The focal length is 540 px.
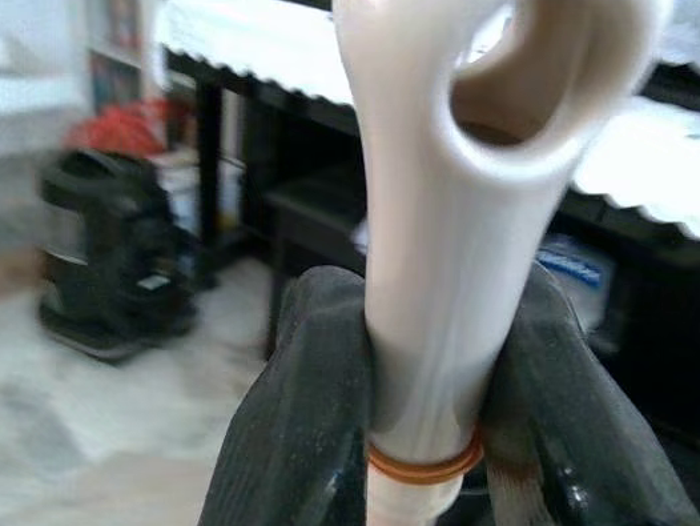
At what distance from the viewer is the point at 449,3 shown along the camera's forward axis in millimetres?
61

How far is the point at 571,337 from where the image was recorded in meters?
0.07

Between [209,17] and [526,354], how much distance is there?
1.14 meters

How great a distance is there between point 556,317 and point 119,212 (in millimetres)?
1087

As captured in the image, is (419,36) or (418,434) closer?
(419,36)

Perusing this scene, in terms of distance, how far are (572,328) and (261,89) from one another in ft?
3.46

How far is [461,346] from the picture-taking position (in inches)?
2.81

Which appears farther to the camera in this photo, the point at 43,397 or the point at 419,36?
the point at 43,397

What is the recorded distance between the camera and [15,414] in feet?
3.45

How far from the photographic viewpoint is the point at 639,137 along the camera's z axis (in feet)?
2.52

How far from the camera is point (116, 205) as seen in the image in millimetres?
1052

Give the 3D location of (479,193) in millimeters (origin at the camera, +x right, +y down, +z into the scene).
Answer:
(14, -8, 59)

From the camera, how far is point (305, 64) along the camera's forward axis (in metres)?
0.98

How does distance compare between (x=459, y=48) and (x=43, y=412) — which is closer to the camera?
(x=459, y=48)

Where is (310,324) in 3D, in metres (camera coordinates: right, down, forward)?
(-0.005, 0.008, 0.074)

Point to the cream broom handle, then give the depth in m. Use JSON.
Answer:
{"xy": [445, 212], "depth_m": 0.060}

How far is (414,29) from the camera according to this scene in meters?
0.06

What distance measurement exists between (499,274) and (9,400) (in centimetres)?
124.2
